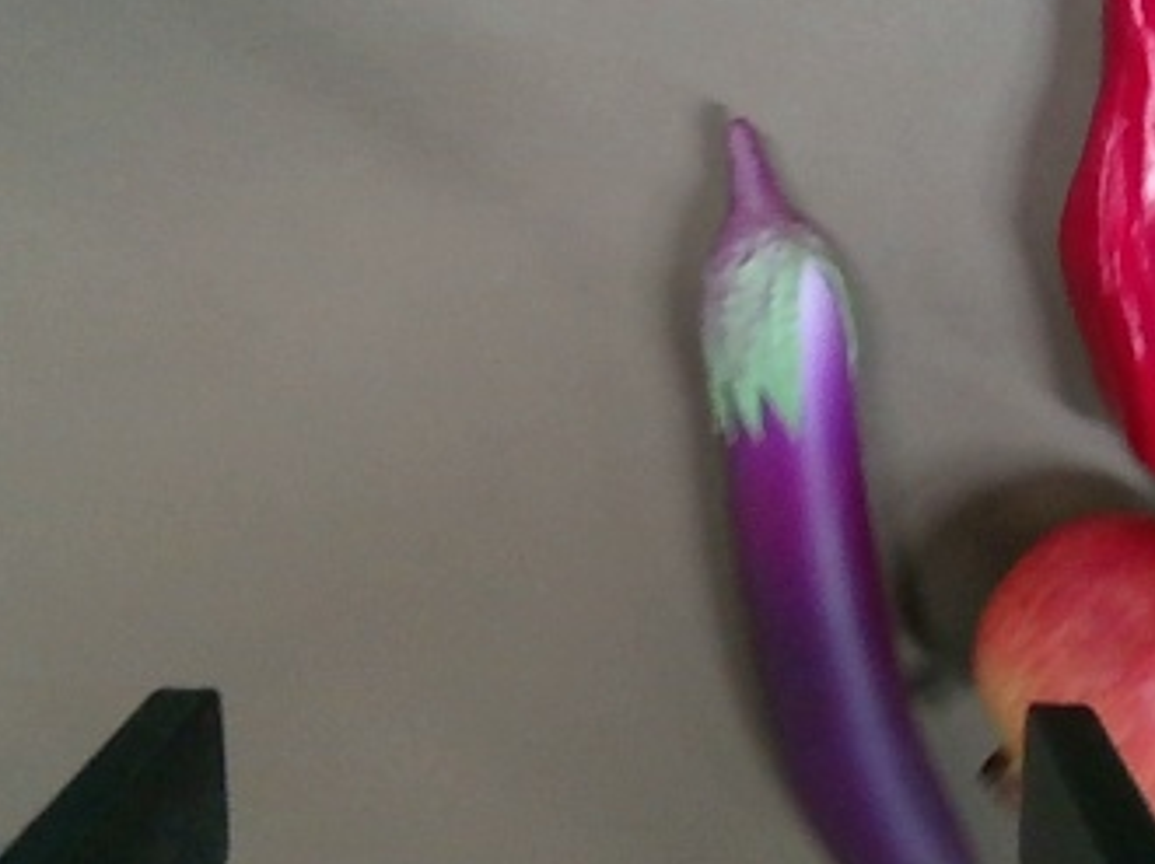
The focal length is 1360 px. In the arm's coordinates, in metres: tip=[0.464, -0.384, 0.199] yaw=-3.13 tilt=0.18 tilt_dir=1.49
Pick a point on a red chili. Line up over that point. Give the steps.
Red chili: pixel (1146, 232)
Spot straight below the gripper: (685, 295)
Offset right in the image: about 0.111 m
Offset up in the image: about 0.025 m
Image right, in the arm's axes = (cos(yaw), sin(yaw)) = (cos(-3.13), sin(-3.13)) = (-1.000, -0.012)
Image up, in the arm's axes = (-sin(yaw), cos(yaw)) = (0.012, -1.000)
Move = offset right * image right + offset up * image up = 0.111 * (-1.000, -0.012) + 0.025 * (0.012, -1.000) = (-0.111, -0.026) m
Target = tip + move = (0.464, -0.384) + (-0.111, -0.026) = (0.353, -0.410) m
Distance to move = sqrt((-0.111)^2 + (-0.026)^2) = 0.114 m
Lined up before moving (within 0.02 m)? 0.114 >= 0.02, so no
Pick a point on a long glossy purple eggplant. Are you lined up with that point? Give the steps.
Long glossy purple eggplant: pixel (775, 320)
Spot straight below the gripper: (685, 295)
Offset right in the image: about 0.023 m
Offset up in the image: about 0.004 m
Image right, in the arm's axes = (cos(yaw), sin(yaw)) = (cos(-3.13), sin(-3.13)) = (-1.000, -0.012)
Image up, in the arm's axes = (-sin(yaw), cos(yaw)) = (0.012, -1.000)
Move = offset right * image right + offset up * image up = 0.023 * (-1.000, -0.012) + 0.004 * (0.012, -1.000) = (-0.023, -0.004) m
Target = tip + move = (0.464, -0.384) + (-0.023, -0.004) = (0.441, -0.388) m
Distance to move = sqrt((-0.023)^2 + (-0.004)^2) = 0.023 m
Lined up (within 0.02 m)? 0.023 >= 0.02, so no
